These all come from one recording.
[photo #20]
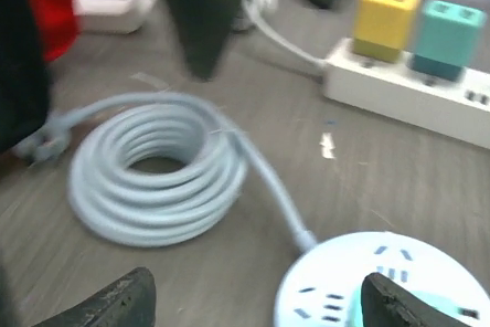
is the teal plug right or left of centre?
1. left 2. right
2. right
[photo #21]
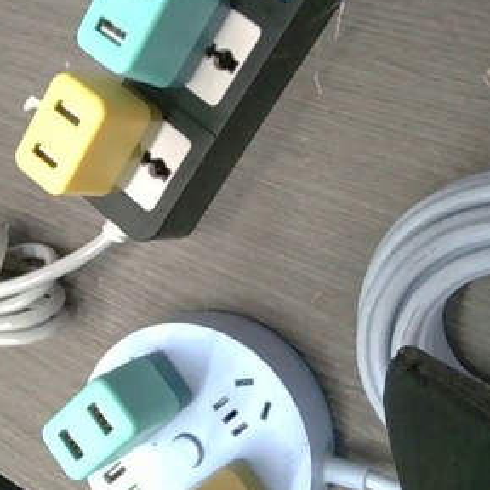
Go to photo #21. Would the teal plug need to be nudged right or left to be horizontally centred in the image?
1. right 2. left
1. right
